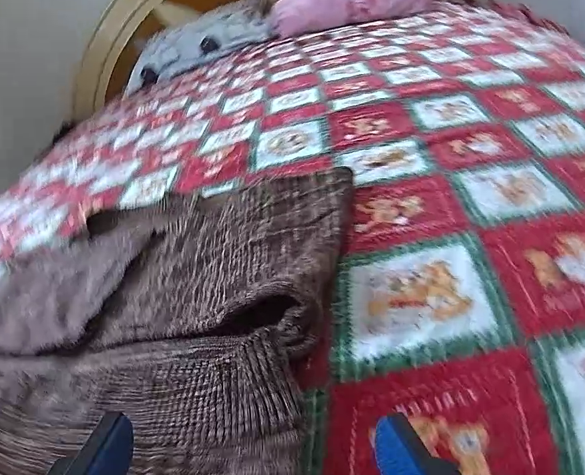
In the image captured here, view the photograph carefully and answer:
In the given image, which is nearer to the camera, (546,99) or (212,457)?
(212,457)

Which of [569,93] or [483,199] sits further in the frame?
[569,93]

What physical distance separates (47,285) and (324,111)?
1.290 ft

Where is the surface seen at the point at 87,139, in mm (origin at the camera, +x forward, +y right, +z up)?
(1052, -575, 304)

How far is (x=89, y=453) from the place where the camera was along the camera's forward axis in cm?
7.8

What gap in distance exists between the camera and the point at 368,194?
31.5 cm

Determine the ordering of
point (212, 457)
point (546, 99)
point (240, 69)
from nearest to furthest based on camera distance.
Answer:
1. point (212, 457)
2. point (546, 99)
3. point (240, 69)

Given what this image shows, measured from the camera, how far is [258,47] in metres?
1.241

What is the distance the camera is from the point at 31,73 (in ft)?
5.422

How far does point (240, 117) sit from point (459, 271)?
48.5 centimetres

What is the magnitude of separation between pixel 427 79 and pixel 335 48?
419mm

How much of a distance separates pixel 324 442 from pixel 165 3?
5.897ft

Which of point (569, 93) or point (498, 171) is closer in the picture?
point (498, 171)

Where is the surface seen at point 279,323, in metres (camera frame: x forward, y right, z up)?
(0.201, -0.006, -0.043)

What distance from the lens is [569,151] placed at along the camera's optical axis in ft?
0.965

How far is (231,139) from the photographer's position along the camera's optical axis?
0.544m

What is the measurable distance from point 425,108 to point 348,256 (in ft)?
0.902

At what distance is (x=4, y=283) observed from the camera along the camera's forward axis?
41.0 cm

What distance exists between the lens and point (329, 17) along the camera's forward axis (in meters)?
1.160

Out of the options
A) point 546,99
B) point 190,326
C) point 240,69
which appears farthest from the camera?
point 240,69

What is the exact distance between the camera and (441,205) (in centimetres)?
27.3

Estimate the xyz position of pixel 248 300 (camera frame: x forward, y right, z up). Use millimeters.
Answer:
(205, -22, -32)

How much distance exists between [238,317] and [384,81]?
18.89 inches
